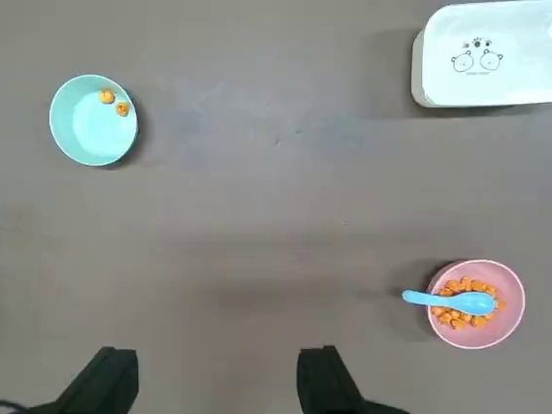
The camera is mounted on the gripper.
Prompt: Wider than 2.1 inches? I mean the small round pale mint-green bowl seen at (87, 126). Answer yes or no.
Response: yes

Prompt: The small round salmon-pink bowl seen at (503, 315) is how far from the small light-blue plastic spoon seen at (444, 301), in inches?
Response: about 4.1 inches

